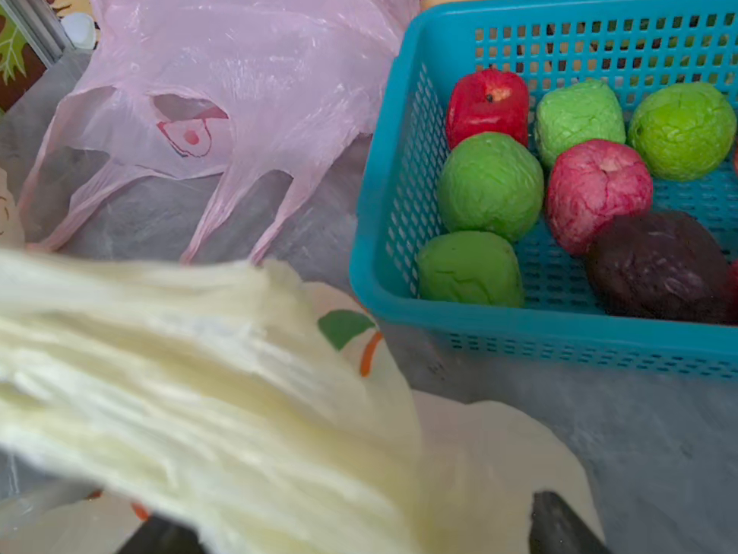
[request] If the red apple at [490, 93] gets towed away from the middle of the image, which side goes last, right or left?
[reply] left
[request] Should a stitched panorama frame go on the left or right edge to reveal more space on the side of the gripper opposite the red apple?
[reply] left
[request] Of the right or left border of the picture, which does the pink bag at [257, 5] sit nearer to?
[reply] left
